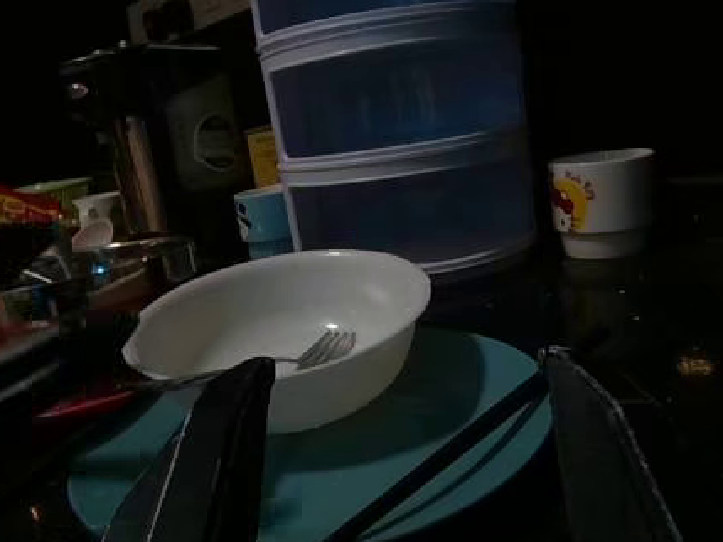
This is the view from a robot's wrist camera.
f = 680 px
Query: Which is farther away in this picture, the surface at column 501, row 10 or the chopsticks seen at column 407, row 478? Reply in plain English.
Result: Of the surface at column 501, row 10 and the chopsticks seen at column 407, row 478, the one sitting further away is the surface at column 501, row 10.
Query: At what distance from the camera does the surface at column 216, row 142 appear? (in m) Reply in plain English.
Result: Relative to the camera, the surface at column 216, row 142 sits at a depth of 0.830 m.
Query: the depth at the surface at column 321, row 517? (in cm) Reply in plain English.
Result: The depth of the surface at column 321, row 517 is 24.8 cm.
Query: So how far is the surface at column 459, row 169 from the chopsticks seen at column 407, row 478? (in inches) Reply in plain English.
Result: As the crow flies, the surface at column 459, row 169 to the chopsticks seen at column 407, row 478 is 14.3 in.
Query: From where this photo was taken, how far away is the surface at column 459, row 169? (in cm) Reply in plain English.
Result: The camera is separated from the surface at column 459, row 169 by 55.5 cm.
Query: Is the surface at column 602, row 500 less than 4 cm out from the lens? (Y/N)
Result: N
